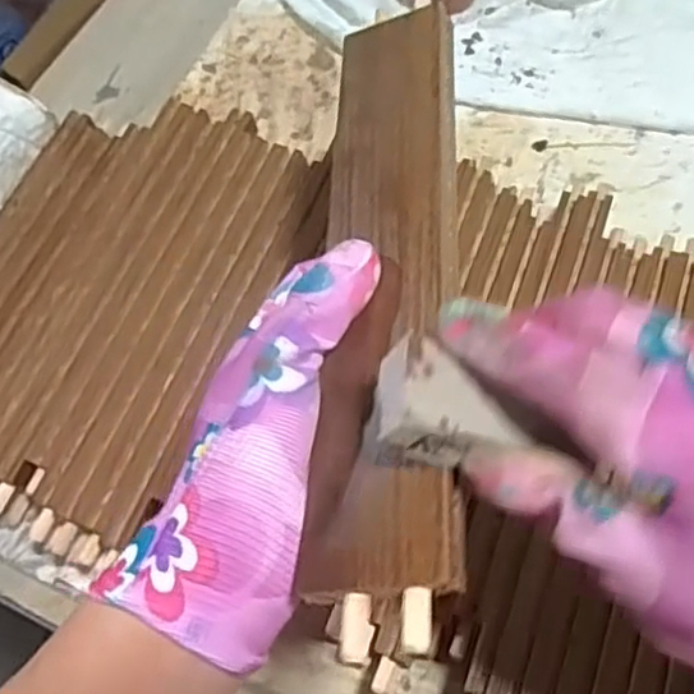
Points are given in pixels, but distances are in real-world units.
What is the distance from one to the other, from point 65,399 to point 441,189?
10.56 inches

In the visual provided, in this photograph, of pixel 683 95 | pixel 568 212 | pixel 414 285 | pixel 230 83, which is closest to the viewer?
pixel 414 285

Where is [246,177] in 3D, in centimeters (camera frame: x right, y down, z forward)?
(-6.3, -10.8, 52.1)

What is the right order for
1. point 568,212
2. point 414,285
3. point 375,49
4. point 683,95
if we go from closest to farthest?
point 414,285 → point 375,49 → point 568,212 → point 683,95

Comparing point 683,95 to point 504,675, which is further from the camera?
point 683,95

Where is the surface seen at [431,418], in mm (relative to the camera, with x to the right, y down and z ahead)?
(24, 20, 235)

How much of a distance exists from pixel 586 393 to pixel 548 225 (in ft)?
0.949

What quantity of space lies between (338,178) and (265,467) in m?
0.132

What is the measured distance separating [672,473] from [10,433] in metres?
0.380

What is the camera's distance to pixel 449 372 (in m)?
0.245

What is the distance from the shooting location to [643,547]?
218 mm

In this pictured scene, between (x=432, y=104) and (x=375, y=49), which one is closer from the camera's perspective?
(x=432, y=104)

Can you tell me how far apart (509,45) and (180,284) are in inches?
12.18

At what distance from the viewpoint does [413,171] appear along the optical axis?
32.1cm

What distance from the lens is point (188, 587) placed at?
0.266 m

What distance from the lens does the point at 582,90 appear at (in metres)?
0.567

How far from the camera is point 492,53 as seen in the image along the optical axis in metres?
0.598

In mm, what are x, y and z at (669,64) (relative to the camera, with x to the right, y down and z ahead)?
(236, -207, 573)

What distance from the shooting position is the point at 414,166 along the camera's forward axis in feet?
1.056

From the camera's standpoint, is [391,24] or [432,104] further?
[391,24]

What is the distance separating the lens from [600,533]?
0.225 m

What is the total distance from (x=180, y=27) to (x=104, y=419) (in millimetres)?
363

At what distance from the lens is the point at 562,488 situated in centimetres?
23.0
